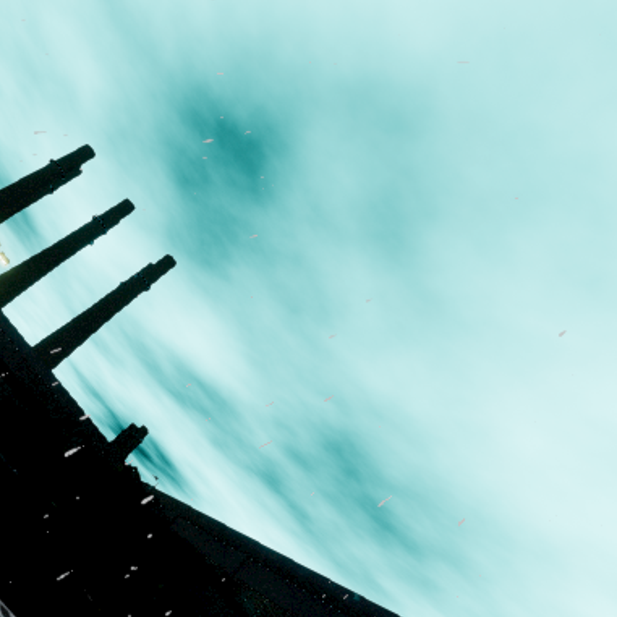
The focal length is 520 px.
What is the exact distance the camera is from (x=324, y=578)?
28.6 metres

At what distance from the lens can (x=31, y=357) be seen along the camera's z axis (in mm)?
46052

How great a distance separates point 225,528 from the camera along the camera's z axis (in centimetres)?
3700

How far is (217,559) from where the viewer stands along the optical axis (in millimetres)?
35131

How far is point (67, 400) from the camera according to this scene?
157 ft
